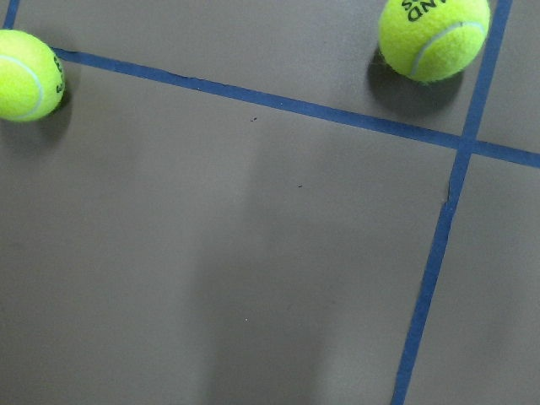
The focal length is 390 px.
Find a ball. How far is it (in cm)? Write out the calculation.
Pixel: (430, 38)
Opposite edges: (379, 41), (483, 41)
Size in pixels = 483 - 379 = 104 px
Real size ≈ 6.3 cm
Distance = focal length · real size / size in pixels = 390 · 6.3 / 104 = 23.6 cm
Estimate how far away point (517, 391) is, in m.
0.27
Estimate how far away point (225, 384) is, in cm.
30.5
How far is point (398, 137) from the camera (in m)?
0.29
